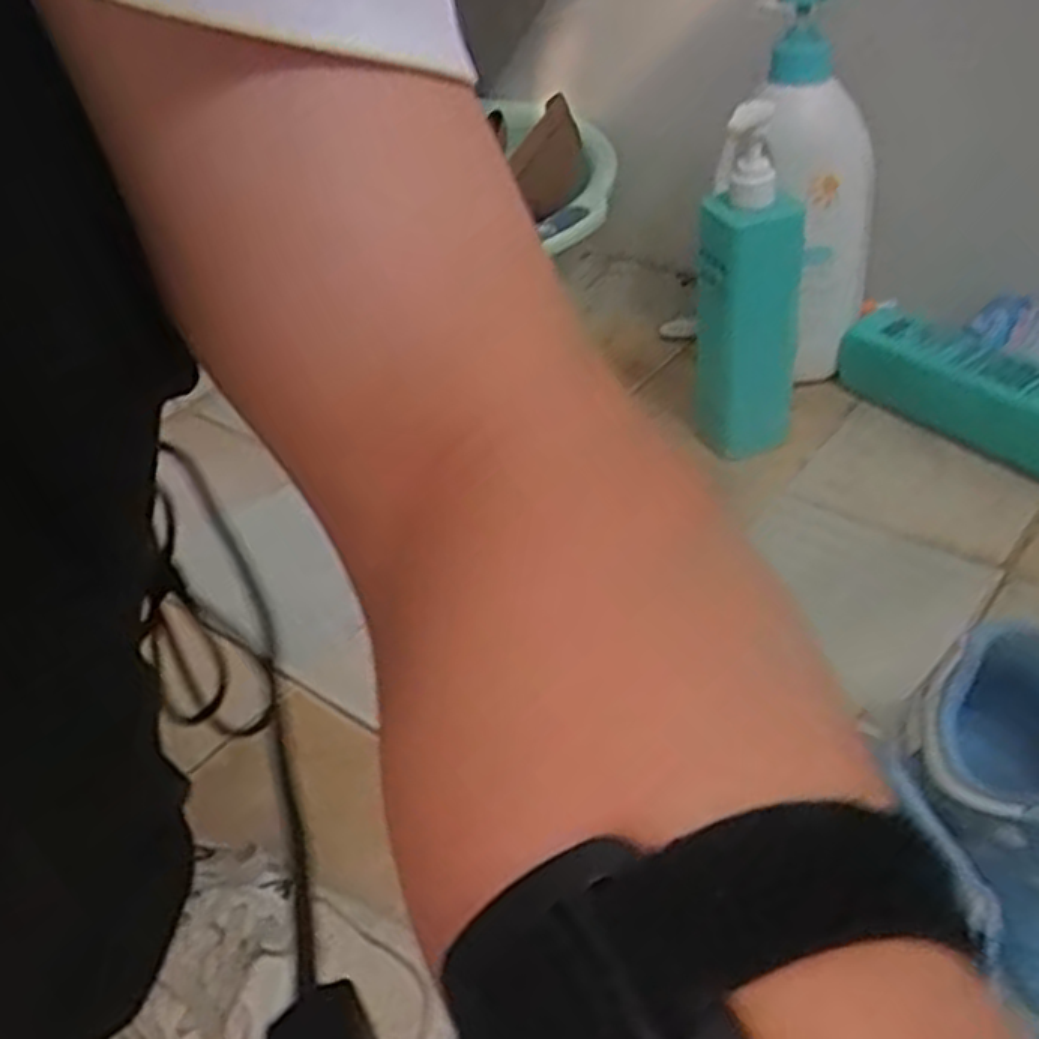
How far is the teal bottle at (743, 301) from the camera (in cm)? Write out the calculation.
Edges: (750, 99), (743, 459)
Real span ~ 22.6 cm
Span in pixels = sqrt((750 - 743)**2 + (459 - 99)**2) = 360 px
Focal length ~ 1050 px
Depth = focal length * real span / span in pixels = 1050 * 22.6 / 360 = 65.9 cm
